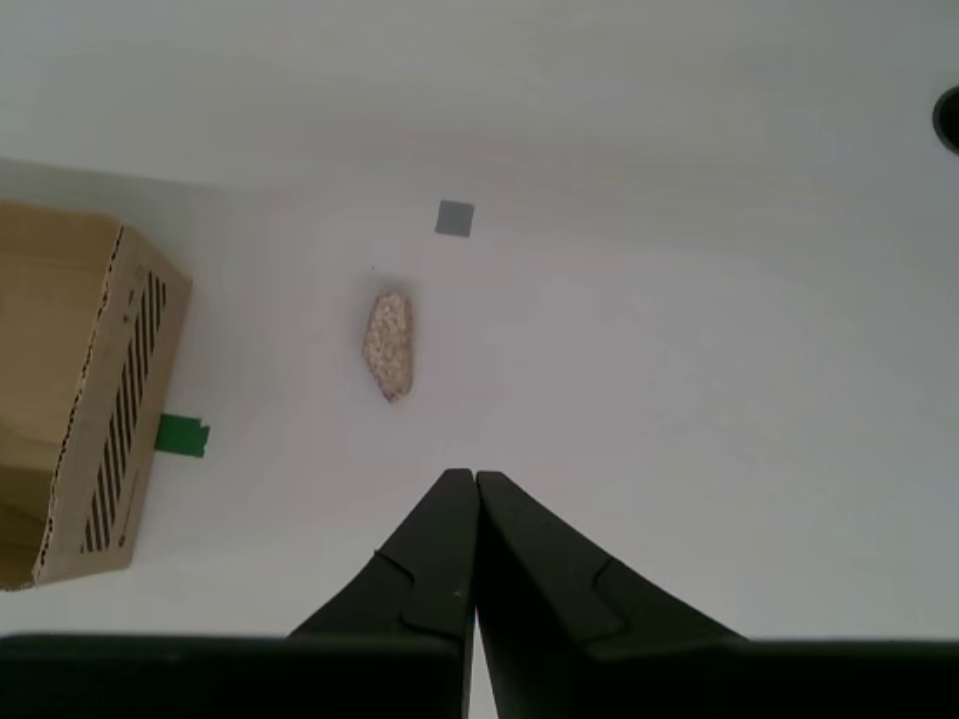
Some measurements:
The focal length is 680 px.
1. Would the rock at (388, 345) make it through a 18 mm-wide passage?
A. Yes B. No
B
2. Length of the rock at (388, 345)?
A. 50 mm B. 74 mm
B
